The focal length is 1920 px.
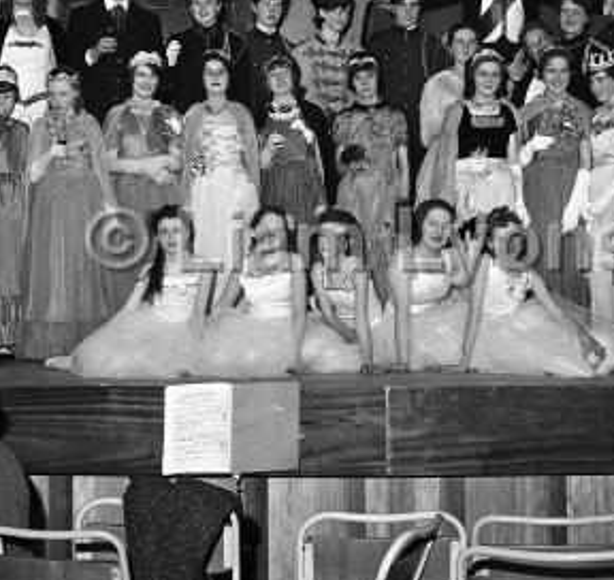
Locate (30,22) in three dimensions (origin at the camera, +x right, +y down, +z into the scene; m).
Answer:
(-1.21, -1.18, 8.43)

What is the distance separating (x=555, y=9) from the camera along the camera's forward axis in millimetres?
9119

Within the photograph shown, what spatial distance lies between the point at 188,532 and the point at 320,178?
4.36 metres

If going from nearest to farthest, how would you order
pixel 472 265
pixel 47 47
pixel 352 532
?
pixel 352 532 → pixel 472 265 → pixel 47 47

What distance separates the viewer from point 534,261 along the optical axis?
7.96 metres

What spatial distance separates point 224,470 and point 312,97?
350 cm

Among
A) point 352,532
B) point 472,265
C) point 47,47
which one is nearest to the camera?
point 352,532

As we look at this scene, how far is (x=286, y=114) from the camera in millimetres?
8131

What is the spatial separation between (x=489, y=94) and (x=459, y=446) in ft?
7.83

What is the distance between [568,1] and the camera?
863 centimetres

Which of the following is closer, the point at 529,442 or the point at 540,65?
the point at 529,442

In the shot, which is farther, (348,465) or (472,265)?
(472,265)

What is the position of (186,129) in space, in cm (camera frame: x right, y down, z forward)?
(-49, -66, 787)

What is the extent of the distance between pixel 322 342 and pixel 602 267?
1.66 meters

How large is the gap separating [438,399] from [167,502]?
7.29 ft

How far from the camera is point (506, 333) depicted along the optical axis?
6.92 metres

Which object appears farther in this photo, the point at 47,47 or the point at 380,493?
the point at 47,47

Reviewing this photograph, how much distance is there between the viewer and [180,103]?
828 cm

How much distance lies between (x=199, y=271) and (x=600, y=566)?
2.96m

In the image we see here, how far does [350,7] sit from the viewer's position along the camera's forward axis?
883cm

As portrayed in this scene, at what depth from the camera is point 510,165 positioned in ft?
26.3

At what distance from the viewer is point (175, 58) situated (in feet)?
29.1

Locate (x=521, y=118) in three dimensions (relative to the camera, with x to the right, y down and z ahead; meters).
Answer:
(0.91, -0.73, 8.11)
